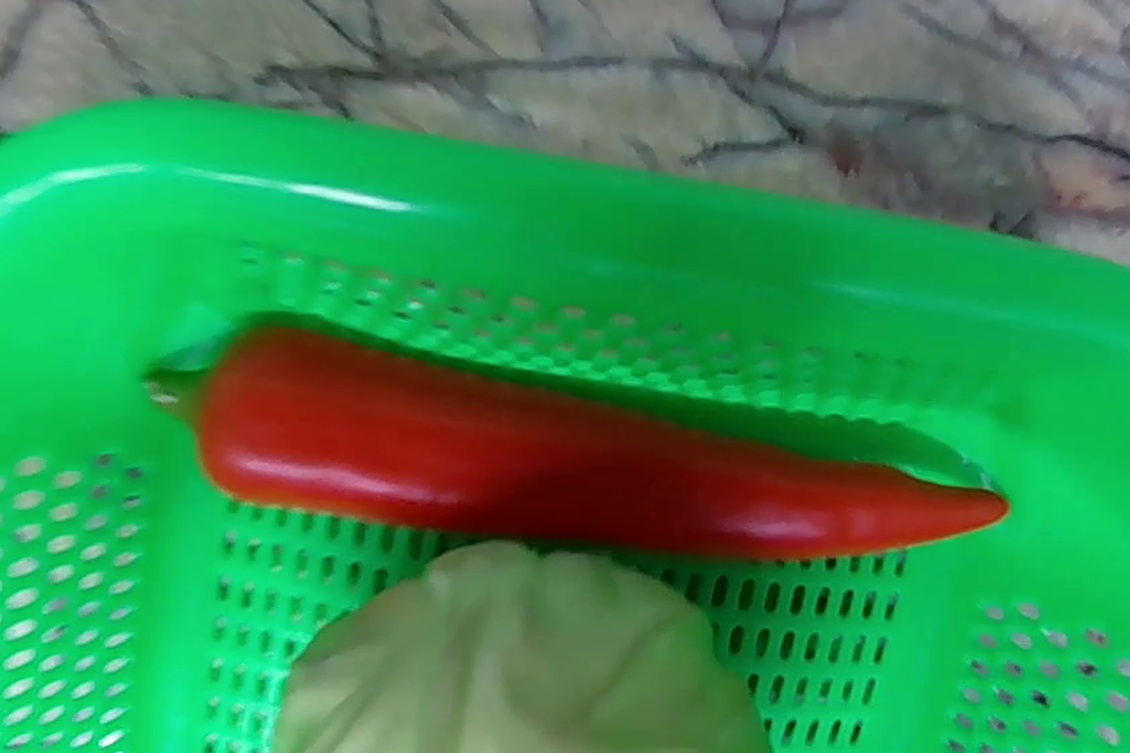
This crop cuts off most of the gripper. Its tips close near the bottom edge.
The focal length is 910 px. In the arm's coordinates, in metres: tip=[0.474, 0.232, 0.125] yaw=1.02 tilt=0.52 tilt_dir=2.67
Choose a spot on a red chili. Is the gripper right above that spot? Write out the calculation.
Red chili: at (537, 471)
Spot straight below the gripper: (535, 590)
Gap right in the image ≈ -0.001 m
Gap up in the image ≈ 0.016 m
Image right, in the arm's axes = (cos(yaw), sin(yaw)) = (cos(1.02), sin(1.02)) = (0.523, 0.852)
Image up, in the arm's axes = (-sin(yaw), cos(yaw)) = (-0.852, 0.523)
Move = gap right · image right + gap up · image up = -0.001 · (0.523, 0.852) + 0.016 · (-0.852, 0.523) = (-0.014, 0.008) m
Goal = tip + move = (0.474, 0.232) + (-0.014, 0.008) = (0.460, 0.240) m
Length of the move = √((-0.014)² + 0.008²) = 0.016 m
Lined up (within 0.02 m)? 0.016 < 0.02, so yes
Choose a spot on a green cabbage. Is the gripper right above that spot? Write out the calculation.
Green cabbage: at (511, 737)
Spot straight below the gripper: (535, 590)
Gap right in the image ≈ -0.004 m
Gap up in the image ≈ -0.019 m
Image right, in the arm's axes = (cos(yaw), sin(yaw)) = (cos(1.02), sin(1.02)) = (0.523, 0.852)
Image up, in the arm's axes = (-sin(yaw), cos(yaw)) = (-0.852, 0.523)
Move = gap right · image right + gap up · image up = -0.004 · (0.523, 0.852) + (-0.019) · (-0.852, 0.523) = (0.014, -0.013) m
Goal = tip + move = (0.474, 0.232) + (0.014, -0.013) = (0.488, 0.219) m
Length of the move = √(0.014² + (-0.013)²) = 0.019 m
Lined up (within 0.02 m)? 0.019 < 0.02, so yes
